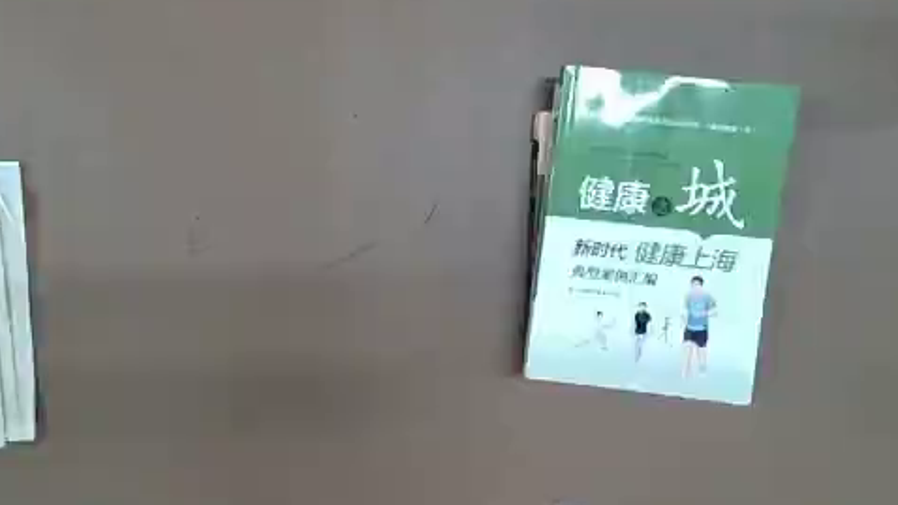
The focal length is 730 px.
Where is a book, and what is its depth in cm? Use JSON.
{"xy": [656, 205], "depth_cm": 54.3}
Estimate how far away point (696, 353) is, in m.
0.553
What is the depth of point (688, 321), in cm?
55.1
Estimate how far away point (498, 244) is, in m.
0.593
